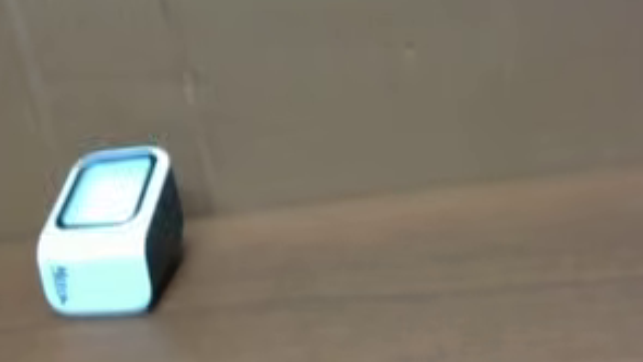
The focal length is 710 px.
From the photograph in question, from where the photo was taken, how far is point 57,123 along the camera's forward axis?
2.105 ft

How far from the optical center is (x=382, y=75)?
602 mm

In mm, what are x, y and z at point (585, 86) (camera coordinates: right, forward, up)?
(209, 592, 75)

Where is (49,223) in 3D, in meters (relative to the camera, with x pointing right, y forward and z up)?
(-0.210, 0.525, -0.033)

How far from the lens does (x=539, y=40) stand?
58.2cm

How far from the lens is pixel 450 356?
0.417 m

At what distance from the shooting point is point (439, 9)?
579 mm

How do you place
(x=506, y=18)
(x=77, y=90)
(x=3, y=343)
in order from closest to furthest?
(x=3, y=343)
(x=506, y=18)
(x=77, y=90)

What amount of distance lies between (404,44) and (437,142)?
89 millimetres

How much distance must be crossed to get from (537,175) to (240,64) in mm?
270

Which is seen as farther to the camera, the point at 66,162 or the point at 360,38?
the point at 66,162

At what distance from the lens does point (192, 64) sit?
611 mm

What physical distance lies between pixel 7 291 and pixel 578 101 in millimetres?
500

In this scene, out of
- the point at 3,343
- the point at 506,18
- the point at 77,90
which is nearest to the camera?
the point at 3,343

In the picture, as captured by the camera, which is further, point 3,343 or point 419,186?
point 419,186

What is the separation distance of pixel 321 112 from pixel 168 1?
0.525 feet

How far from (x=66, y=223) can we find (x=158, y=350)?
130mm

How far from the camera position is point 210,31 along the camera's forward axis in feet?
1.967

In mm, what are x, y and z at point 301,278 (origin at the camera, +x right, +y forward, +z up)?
(-16, 527, -72)

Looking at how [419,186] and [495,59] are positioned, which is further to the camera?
[419,186]

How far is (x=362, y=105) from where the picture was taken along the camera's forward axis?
2.011ft

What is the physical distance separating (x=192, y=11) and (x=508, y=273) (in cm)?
32.8

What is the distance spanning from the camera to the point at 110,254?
0.496m
